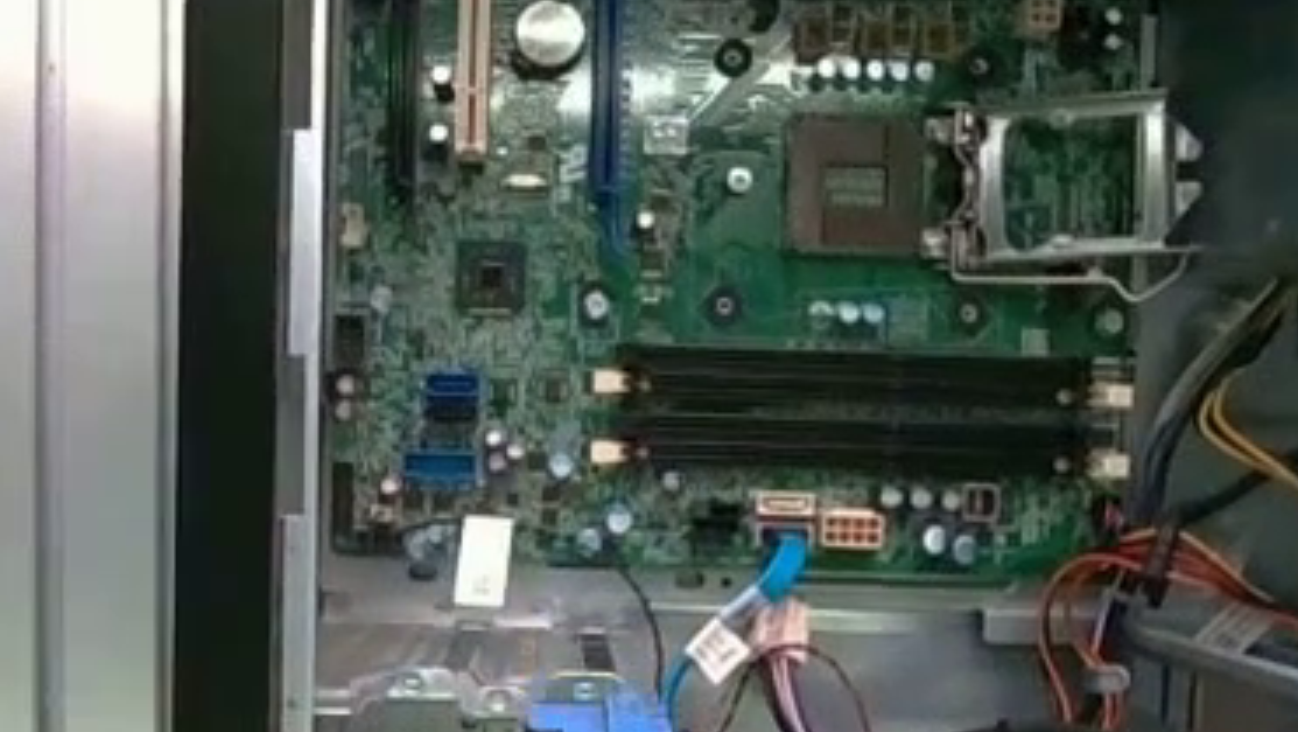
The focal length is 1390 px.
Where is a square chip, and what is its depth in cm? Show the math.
Location: (851, 166)
Edge pixels: (788, 185), (921, 185)
Size in pixels = 921 - 788 = 133 px
Real size: about 4.0 cm
Depth = focal length * real size / size in pixels = 1390 * 4.0 / 133 = 41.8 cm
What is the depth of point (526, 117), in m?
0.420
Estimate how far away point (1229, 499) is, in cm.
43.1
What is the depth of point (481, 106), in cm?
40.6
